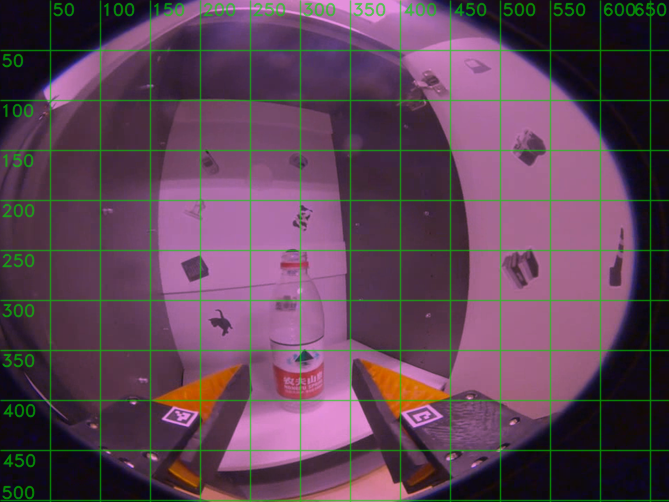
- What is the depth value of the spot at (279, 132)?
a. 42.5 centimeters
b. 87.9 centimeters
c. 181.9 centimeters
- a. 42.5 centimeters
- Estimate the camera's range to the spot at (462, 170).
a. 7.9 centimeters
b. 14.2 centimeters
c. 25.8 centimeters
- c. 25.8 centimeters
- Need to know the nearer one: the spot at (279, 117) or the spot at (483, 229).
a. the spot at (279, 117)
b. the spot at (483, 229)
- b. the spot at (483, 229)
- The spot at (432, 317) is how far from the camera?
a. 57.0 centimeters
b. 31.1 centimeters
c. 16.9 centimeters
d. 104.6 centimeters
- b. 31.1 centimeters
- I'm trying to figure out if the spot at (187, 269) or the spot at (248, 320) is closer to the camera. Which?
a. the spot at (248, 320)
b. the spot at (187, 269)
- b. the spot at (187, 269)
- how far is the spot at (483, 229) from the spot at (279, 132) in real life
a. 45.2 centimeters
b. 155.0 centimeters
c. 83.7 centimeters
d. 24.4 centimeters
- a. 45.2 centimeters
